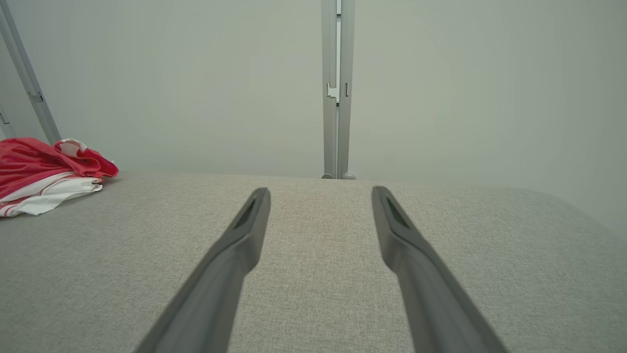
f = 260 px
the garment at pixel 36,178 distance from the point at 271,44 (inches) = 21.6
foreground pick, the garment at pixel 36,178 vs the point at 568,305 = point at 568,305
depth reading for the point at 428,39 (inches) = 23.4
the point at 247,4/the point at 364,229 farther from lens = point at 247,4
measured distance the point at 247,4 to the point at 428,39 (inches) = 17.4
